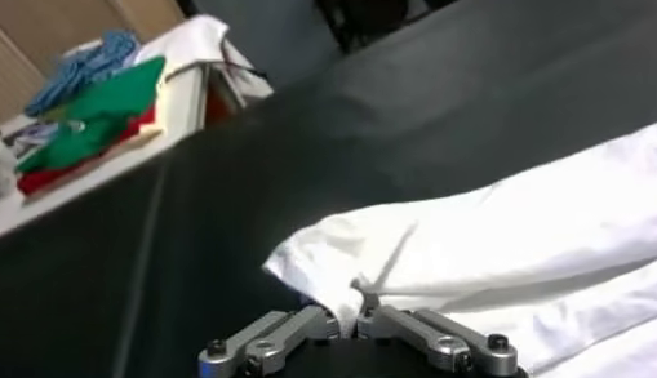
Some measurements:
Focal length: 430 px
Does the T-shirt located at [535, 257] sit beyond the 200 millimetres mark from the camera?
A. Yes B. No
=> A. Yes
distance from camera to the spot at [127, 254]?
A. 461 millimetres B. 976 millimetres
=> A. 461 millimetres
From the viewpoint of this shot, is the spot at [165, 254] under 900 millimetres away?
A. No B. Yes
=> B. Yes
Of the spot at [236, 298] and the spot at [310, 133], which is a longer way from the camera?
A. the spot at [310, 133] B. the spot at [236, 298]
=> A. the spot at [310, 133]
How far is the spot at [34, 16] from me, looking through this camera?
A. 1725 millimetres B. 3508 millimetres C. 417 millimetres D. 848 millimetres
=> A. 1725 millimetres
